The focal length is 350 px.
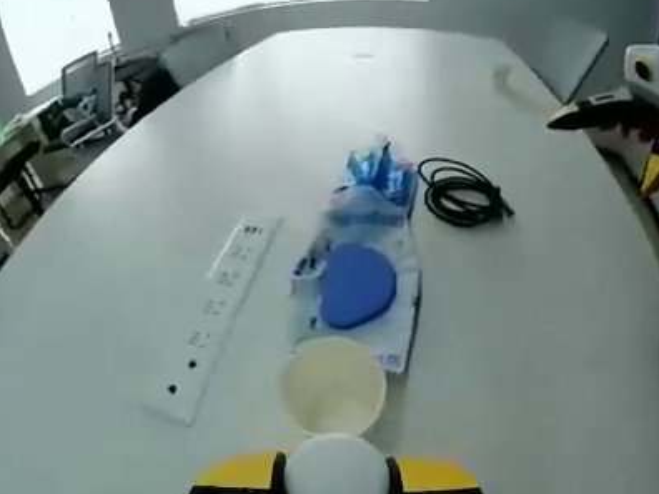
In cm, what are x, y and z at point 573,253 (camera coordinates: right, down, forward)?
(30.4, -0.1, 36.8)

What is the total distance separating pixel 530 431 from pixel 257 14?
2.595 m

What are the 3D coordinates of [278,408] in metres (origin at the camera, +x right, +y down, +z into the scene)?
(-0.049, 0.147, 0.301)

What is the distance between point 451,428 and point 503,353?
0.092 m

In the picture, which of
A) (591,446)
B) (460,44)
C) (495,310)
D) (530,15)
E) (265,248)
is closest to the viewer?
(591,446)

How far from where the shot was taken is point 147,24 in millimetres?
2142

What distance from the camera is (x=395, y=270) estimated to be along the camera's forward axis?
1.239 feet

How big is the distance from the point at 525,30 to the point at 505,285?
2064 millimetres

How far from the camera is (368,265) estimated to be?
1.250ft

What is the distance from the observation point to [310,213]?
48.4 cm

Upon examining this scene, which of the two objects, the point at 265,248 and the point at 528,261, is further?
the point at 265,248

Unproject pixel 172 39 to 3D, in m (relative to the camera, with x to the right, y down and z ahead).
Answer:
(-1.237, -1.659, 2.232)

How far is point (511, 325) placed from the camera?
0.320 m

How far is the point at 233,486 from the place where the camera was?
7.6 cm

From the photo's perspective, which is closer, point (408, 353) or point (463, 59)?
point (408, 353)

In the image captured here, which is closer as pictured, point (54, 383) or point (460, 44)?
point (54, 383)

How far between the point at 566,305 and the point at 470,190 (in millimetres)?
217

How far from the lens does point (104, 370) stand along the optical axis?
1.177 feet

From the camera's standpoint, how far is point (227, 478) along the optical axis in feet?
0.261

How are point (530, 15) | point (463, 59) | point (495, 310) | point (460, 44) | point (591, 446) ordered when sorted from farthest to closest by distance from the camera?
1. point (530, 15)
2. point (460, 44)
3. point (463, 59)
4. point (495, 310)
5. point (591, 446)

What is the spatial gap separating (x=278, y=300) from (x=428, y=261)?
0.574ft

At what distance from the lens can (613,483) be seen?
183mm

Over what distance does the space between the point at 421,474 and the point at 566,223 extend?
453 mm
